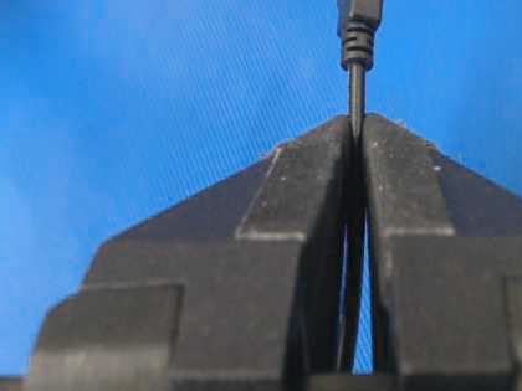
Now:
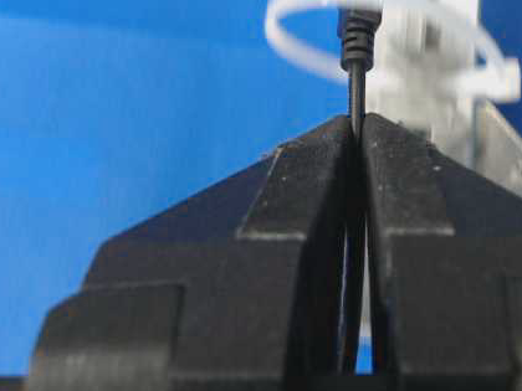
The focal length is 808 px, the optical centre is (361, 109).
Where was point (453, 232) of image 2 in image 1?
on the gripper
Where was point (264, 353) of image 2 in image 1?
on the gripper
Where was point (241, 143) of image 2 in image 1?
out of view
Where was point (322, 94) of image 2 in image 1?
out of view
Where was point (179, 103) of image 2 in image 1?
out of view
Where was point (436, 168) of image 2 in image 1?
on the gripper
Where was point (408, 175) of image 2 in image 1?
on the gripper
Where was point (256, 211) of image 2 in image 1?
on the gripper
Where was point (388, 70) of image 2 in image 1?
out of view
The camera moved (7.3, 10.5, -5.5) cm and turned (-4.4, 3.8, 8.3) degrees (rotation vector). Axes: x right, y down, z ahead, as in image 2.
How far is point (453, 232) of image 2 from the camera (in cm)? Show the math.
Same point in image 1: it moves with the camera, so can't triangulate
Depth ≈ 8.6 cm
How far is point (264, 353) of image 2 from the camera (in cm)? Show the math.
Same point in image 1: it moves with the camera, so can't triangulate
Depth ≈ 6.5 cm
